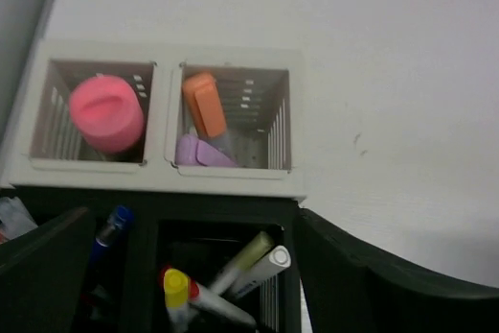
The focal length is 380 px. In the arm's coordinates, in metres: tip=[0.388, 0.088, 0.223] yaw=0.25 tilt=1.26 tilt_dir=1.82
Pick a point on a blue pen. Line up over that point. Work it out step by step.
Blue pen: pixel (113, 226)
Spot straight below the gripper: (200, 274)
Gap right in the image ~ -0.047 m
Gap up in the image ~ 0.012 m
Image right, in the arm's axes = (cos(yaw), sin(yaw)) = (cos(0.25), sin(0.25)) = (0.969, 0.247)
Image up, in the arm's axes = (-sin(yaw), cos(yaw)) = (-0.247, 0.969)
Move = gap right * image right + gap up * image up = -0.047 * (0.969, 0.247) + 0.012 * (-0.247, 0.969) = (-0.049, 0.000) m
New position = tip + move = (0.388, 0.088) + (-0.049, 0.000) = (0.339, 0.088) m
Length of the move = sqrt((-0.049)**2 + 0.000**2) = 0.049 m
Lined up before the move (within 0.02 m)? 0.049 >= 0.02, so no
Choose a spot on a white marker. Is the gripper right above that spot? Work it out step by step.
White marker: pixel (268, 268)
Spot straight below the gripper: (200, 274)
Gap right in the image ~ 0.040 m
Gap up in the image ~ -0.011 m
Image right, in the arm's axes = (cos(yaw), sin(yaw)) = (cos(0.25), sin(0.25)) = (0.969, 0.247)
Image up, in the arm's axes = (-sin(yaw), cos(yaw)) = (-0.247, 0.969)
Move = gap right * image right + gap up * image up = 0.040 * (0.969, 0.247) + (-0.011) * (-0.247, 0.969) = (0.041, -0.001) m
New position = tip + move = (0.388, 0.088) + (0.041, -0.001) = (0.429, 0.087) m
Length of the move = sqrt(0.041**2 + (-0.001)**2) = 0.041 m
Lined up (within 0.02 m)? 0.041 >= 0.02, so no
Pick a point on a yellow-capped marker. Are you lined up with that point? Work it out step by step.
Yellow-capped marker: pixel (175, 290)
Spot straight below the gripper: (200, 274)
Gap right in the image ~ -0.011 m
Gap up in the image ~ -0.023 m
Image right, in the arm's axes = (cos(yaw), sin(yaw)) = (cos(0.25), sin(0.25)) = (0.969, 0.247)
Image up, in the arm's axes = (-sin(yaw), cos(yaw)) = (-0.247, 0.969)
Move = gap right * image right + gap up * image up = -0.011 * (0.969, 0.247) + (-0.023) * (-0.247, 0.969) = (-0.005, -0.025) m
New position = tip + move = (0.388, 0.088) + (-0.005, -0.025) = (0.383, 0.063) m
Length of the move = sqrt((-0.005)**2 + (-0.025)**2) = 0.025 m
Lined up (within 0.02 m)? 0.025 >= 0.02, so no
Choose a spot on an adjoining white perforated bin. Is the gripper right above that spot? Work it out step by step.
Adjoining white perforated bin: pixel (167, 169)
Spot straight below the gripper: (200, 274)
Gap right in the image ~ -0.018 m
Gap up in the image ~ 0.050 m
Image right, in the arm's axes = (cos(yaw), sin(yaw)) = (cos(0.25), sin(0.25)) = (0.969, 0.247)
Image up, in the arm's axes = (-sin(yaw), cos(yaw)) = (-0.247, 0.969)
Move = gap right * image right + gap up * image up = -0.018 * (0.969, 0.247) + 0.050 * (-0.247, 0.969) = (-0.030, 0.044) m
New position = tip + move = (0.388, 0.088) + (-0.030, 0.044) = (0.358, 0.132) m
Length of the move = sqrt((-0.030)**2 + 0.044**2) = 0.053 m
Lined up (within 0.02 m)? 0.053 >= 0.02, so no
